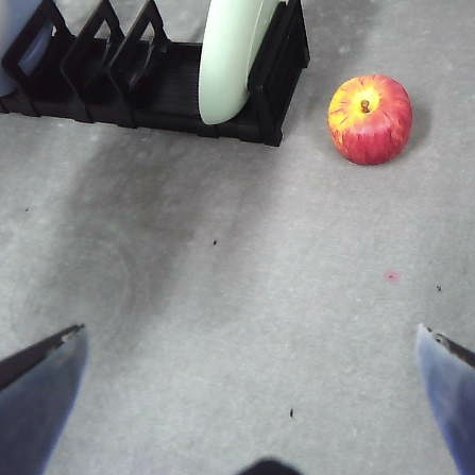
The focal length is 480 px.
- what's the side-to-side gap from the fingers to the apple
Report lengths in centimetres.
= right 8.8
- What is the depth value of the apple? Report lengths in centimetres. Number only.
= 39.4
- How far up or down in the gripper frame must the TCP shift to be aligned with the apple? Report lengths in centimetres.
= up 3.4
